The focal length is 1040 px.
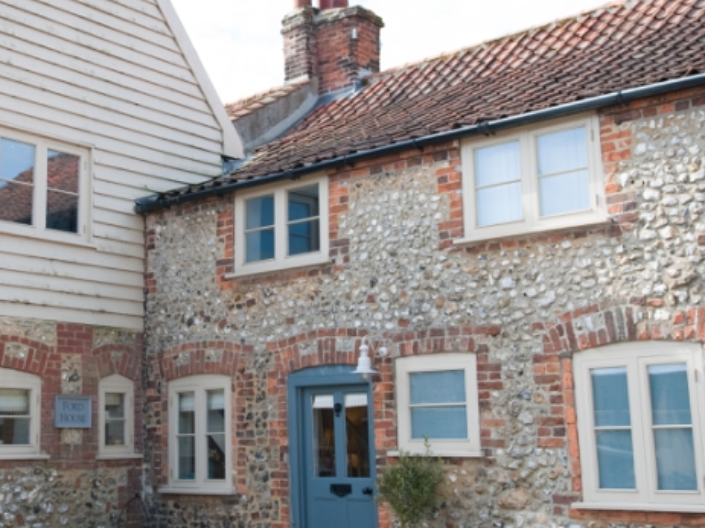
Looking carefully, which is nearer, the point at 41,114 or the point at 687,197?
the point at 687,197

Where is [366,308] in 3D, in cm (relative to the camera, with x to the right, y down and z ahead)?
(14, 48, 1144)

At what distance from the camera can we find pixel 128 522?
1286 centimetres

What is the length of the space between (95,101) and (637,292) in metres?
7.24

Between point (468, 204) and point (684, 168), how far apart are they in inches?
85.3

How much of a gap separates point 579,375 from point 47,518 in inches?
243

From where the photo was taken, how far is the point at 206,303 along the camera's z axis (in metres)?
12.9

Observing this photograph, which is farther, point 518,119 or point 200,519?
point 200,519

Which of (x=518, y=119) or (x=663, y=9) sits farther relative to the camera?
(x=663, y=9)

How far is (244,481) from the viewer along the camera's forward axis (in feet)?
40.2

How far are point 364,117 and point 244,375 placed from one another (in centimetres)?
400

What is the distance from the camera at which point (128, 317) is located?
13322 mm

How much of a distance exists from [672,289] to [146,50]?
794 centimetres

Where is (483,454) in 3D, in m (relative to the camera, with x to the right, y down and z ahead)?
(1.25, 1.83, 10.35)

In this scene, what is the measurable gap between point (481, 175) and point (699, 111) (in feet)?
7.30

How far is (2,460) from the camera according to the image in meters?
11.4

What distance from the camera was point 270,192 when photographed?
41.4 ft

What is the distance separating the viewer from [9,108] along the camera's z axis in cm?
1206

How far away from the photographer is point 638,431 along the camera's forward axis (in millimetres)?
9551

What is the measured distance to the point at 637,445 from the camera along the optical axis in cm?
954

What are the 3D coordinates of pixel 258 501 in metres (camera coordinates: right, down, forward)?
(-1.10, 2.74, 12.10)
